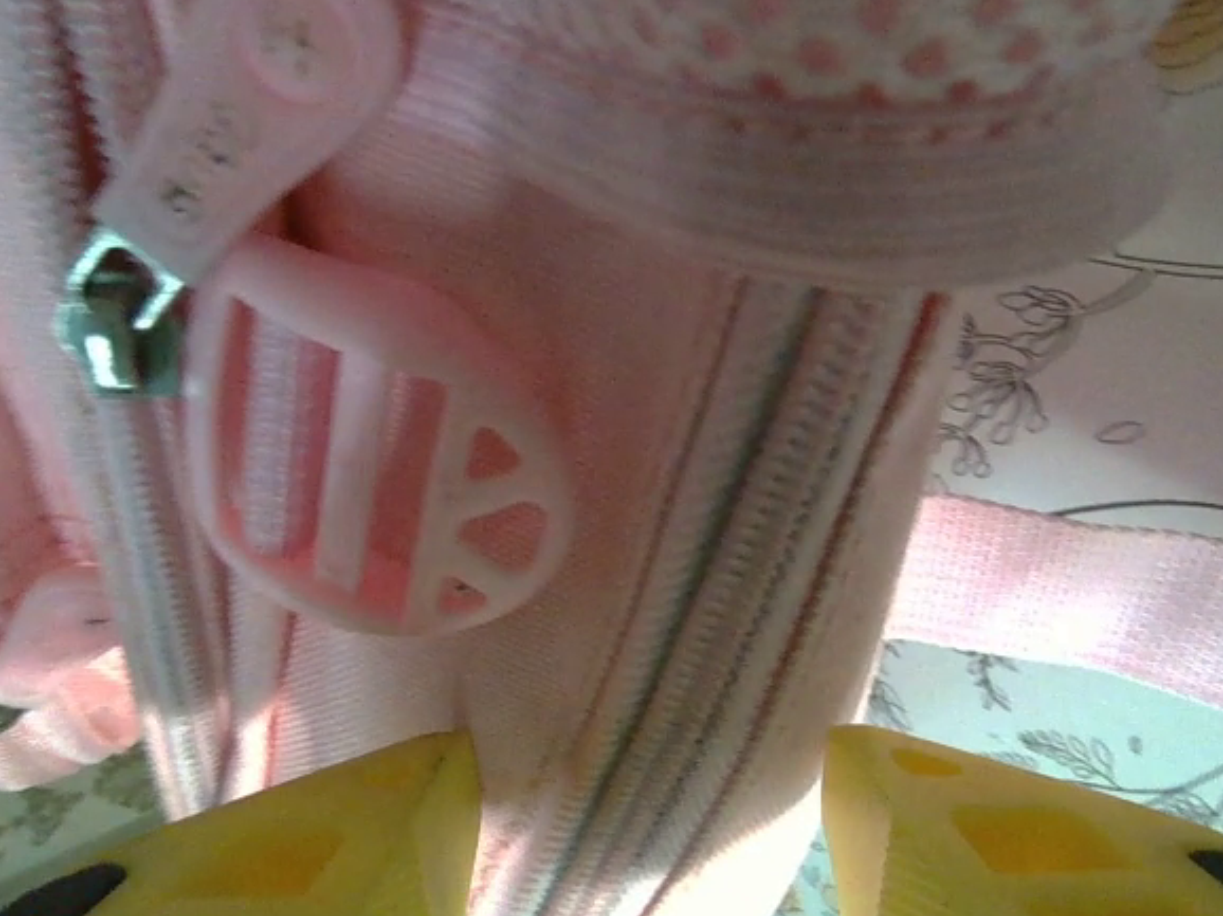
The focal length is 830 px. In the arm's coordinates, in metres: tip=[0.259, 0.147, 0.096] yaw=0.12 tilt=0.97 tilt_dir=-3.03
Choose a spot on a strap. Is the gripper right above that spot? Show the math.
Strap: at (1122, 601)
Where the gripper would land: (651, 766)
Offset right in the image ≈ 0.013 m
Offset up in the image ≈ -0.004 m
Image right, in the arm's axes = (cos(yaw), sin(yaw)) = (cos(0.12), sin(0.12)) = (0.993, 0.120)
Image up, in the arm's axes = (-sin(yaw), cos(yaw)) = (-0.120, 0.993)
Move = offset right × image right + offset up × image up = 0.013 × (0.993, 0.120) + (-0.004) × (-0.120, 0.993) = (0.013, -0.002) m
Target = tip + move = (0.259, 0.147) + (0.013, -0.002) = (0.272, 0.145) m
Length of the move = √(0.013² + (-0.002)²) = 0.013 m
Lined up (within 0.02 m)? 0.013 < 0.02, so yes
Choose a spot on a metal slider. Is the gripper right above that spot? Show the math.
Metal slider: at (111, 326)
Where the gripper would land: (651, 766)
Offset right in the image ≈ -0.028 m
Offset up in the image ≈ 0.052 m
Image right, in the arm's axes = (cos(yaw), sin(yaw)) = (cos(0.12), sin(0.12)) = (0.993, 0.120)
Image up, in the arm's axes = (-sin(yaw), cos(yaw)) = (-0.120, 0.993)
Move = offset right × image right + offset up × image up = -0.028 × (0.993, 0.120) + 0.052 × (-0.120, 0.993) = (-0.034, 0.048) m
Target = tip + move = (0.259, 0.147) + (-0.034, 0.048) = (0.225, 0.195) m
Length of the move = √((-0.034)² + 0.048²) = 0.059 m
Lined up (within 0.02 m)? 0.059 ≥ 0.02, so no
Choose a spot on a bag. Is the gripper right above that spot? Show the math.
Bag: at (699, 580)
Where the gripper would land: (651, 766)
Offset right in the image ≈ 0.006 m
Offset up in the image ≈ 0.028 m
Image right, in the arm's axes = (cos(yaw), sin(yaw)) = (cos(0.12), sin(0.12)) = (0.993, 0.120)
Image up, in the arm's axes = (-sin(yaw), cos(yaw)) = (-0.120, 0.993)
Move = offset right × image right + offset up × image up = 0.006 × (0.993, 0.120) + 0.028 × (-0.120, 0.993) = (0.003, 0.029) m
Target = tip + move = (0.259, 0.147) + (0.003, 0.029) = (0.262, 0.176) m
Length of the move = √(0.003² + 0.029²) = 0.029 m
Lined up (within 0.02 m)? 0.029 ≥ 0.02, so no
